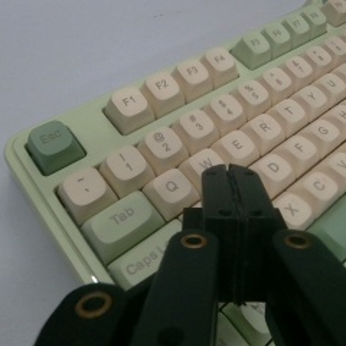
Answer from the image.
- Which lies at a shorter distance from the camera: the keyboard at column 291, row 123 or the Esc key at column 55, row 144? Reply in plain English.
- Of the keyboard at column 291, row 123 and the Esc key at column 55, row 144, the shallower in depth is the Esc key.
- Before I do anything, I need to know how wide the Esc key at column 55, row 144 is. Reply in plain English.
- The true width of the Esc key at column 55, row 144 is 19 mm.
